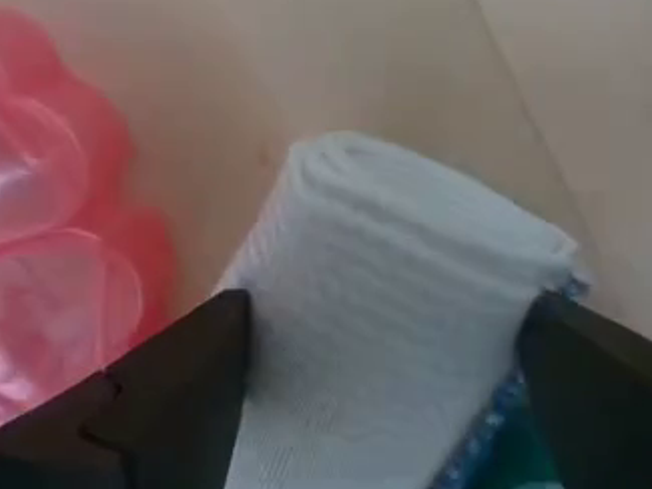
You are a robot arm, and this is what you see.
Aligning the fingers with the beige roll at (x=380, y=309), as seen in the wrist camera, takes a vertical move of 4 mm up.
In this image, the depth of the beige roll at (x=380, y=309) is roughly 102 mm.
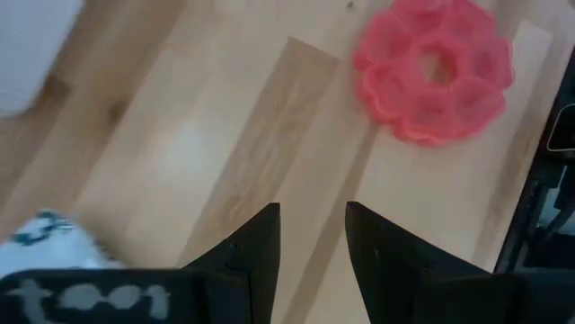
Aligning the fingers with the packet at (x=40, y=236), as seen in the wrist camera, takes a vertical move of 48 mm down.
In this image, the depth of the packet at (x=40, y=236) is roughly 179 mm.
